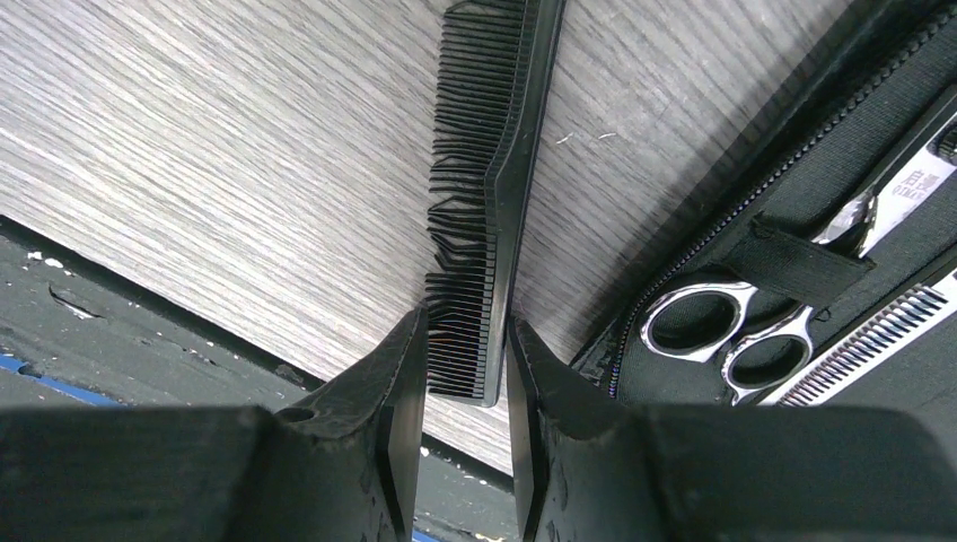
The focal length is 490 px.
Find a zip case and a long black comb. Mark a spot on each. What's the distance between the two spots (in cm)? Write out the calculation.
Zip case: at (866, 115), depth ≈ 9.8 cm
Long black comb: at (500, 33), depth ≈ 9.9 cm
Offset in the image plane ≈ 7.6 cm
Depth offset = 9.9 − 9.8 = 0.1 cm
Straight-line distance = √(offset in the image plane² + depth offset²) = √(7.6² + 0.1²) = 7.6 cm
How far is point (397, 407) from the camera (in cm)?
8.1
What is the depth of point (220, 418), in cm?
3.4
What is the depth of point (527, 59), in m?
0.101
